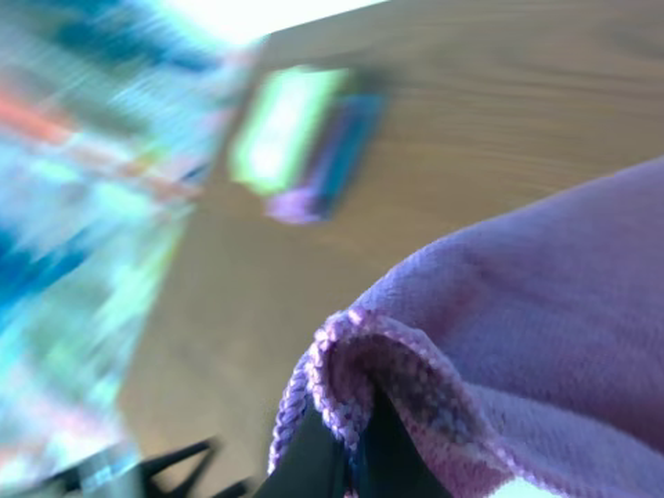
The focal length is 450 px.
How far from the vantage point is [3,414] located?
41.30 inches

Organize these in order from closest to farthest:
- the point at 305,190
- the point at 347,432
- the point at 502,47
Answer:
1. the point at 347,432
2. the point at 502,47
3. the point at 305,190

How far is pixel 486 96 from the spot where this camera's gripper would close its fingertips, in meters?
0.447

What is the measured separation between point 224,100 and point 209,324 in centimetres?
53.7

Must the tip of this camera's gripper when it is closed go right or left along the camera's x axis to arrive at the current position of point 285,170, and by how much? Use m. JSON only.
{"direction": "left", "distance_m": 0.061}

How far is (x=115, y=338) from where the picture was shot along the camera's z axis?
1100mm

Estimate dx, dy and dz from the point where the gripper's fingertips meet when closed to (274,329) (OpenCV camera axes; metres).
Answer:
(-0.080, 0.075, 0.517)

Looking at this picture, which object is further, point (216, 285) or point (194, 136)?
point (194, 136)

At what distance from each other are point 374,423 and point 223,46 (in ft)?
3.728

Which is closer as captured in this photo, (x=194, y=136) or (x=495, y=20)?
(x=495, y=20)

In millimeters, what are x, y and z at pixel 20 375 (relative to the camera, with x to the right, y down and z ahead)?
(-718, 292, 1047)

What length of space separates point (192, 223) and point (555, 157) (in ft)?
2.398

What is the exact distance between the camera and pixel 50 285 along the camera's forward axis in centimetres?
102.8

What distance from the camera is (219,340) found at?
28.04 inches

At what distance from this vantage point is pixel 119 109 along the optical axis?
3.297ft

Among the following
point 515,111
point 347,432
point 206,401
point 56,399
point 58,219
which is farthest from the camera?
point 56,399

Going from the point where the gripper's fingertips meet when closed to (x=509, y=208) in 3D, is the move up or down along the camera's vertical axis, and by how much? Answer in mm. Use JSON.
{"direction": "up", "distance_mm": 72}

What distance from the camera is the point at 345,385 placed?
8.0 cm

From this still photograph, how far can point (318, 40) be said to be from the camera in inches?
30.62

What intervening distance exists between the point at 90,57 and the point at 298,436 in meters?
1.111

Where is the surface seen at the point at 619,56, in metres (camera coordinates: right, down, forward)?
(0.244, -0.164, 0.370)

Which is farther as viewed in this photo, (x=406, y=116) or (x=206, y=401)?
(x=206, y=401)

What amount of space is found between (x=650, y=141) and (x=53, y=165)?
3.490 ft

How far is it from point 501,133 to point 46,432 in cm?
122.2

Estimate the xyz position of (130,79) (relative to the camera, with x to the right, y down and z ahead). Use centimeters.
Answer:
(-44.4, -37.5, 99.8)

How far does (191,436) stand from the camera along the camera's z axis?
0.684m

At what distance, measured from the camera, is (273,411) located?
561 mm
